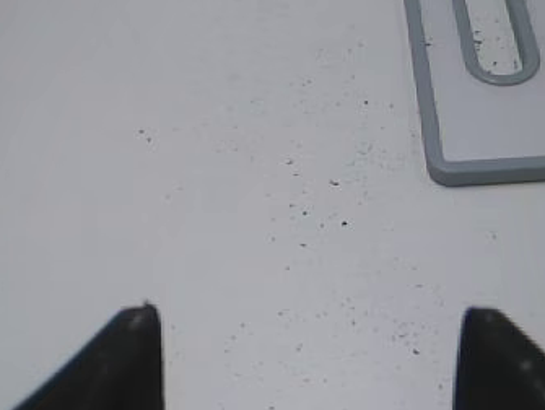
The depth of point (x=130, y=322) is 112 mm.
Point (x=394, y=290) is at a depth of 368 mm.
Point (x=394, y=290) and point (x=87, y=324) sit about 143 mm from each other.
From the viewpoint of this photo, point (x=87, y=324) is 378 mm away.
Point (x=293, y=373) has a depth from the camera of 352 mm.
Point (x=25, y=267) sits 400 mm from the camera.
The range from the camera to point (x=78, y=23) is 498 mm.
The depth of point (x=183, y=119) is 442 mm.
